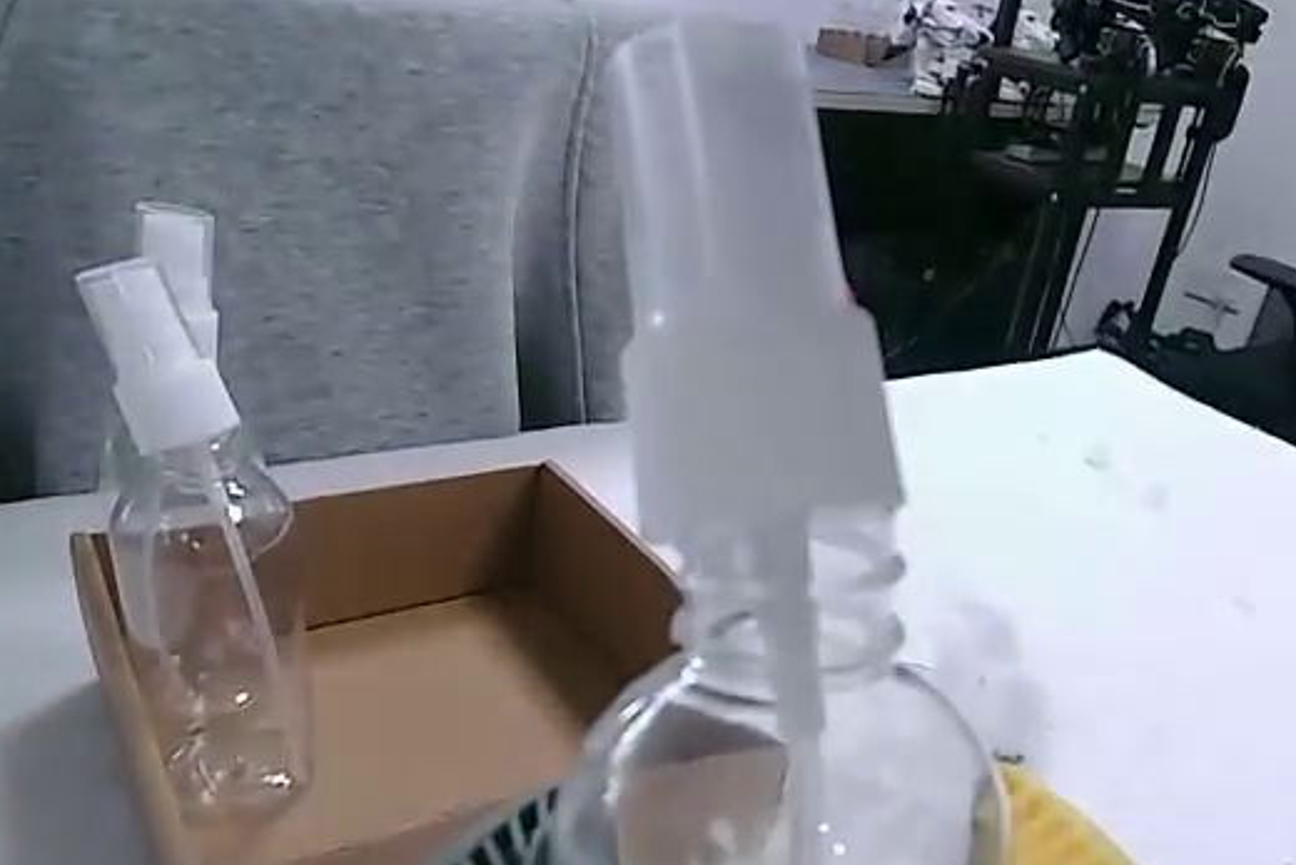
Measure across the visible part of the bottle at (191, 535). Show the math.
Real size: about 4.3 cm
Opposite edges: (113, 546), (293, 522)
Size in the image = sqrt((293 - 113)^2 + (546 - 522)^2) = 182 px
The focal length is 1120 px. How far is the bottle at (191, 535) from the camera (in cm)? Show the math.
Distance = focal length * real size / size in the image = 1120 * 4.3 / 182 = 26.5 cm
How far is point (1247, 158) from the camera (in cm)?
236.6
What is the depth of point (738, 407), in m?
0.118
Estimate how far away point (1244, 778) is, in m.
0.381
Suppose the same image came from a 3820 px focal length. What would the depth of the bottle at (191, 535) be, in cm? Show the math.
Distance = focal length * real size / size in the image = 3820 * 4.3 / 182 = 90.3 cm
